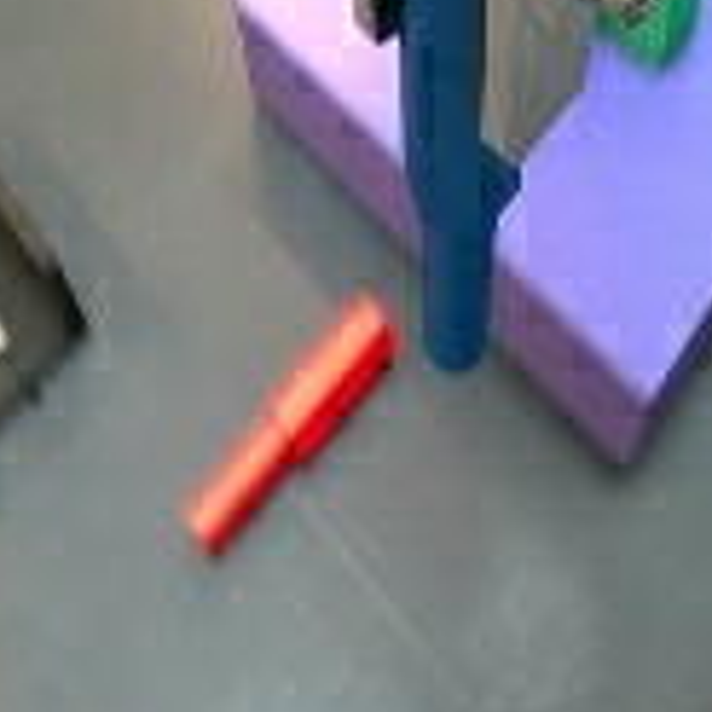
The spot at (535, 60) nearer to the lens than the spot at (552, 425)? Write 1 for yes and 0 for no. Answer: 1
The slab near (651, 217) nearer to the lens than the spot at (147, 338)? Write 1 for yes and 0 for no. Answer: 1
How far does the spot at (685, 581) lie from the point of view of this shot? Answer: Roughly 0.355 metres from the viewpoint.
Tell me if the spot at (471, 413) is nearer to the camera than 0.2 metres. Write 1 for yes and 0 for no. Answer: 0
Along the viewing direction, how far away is the spot at (14, 616)? Answer: The spot at (14, 616) sits about 0.371 metres away.
Taking depth into account, what's the distance between the spot at (14, 616) and the slab near (651, 217)? Answer: Estimated: 0.277 metres.
Guess how far the spot at (674, 460) is from the lens. Answer: Maybe 0.373 metres.
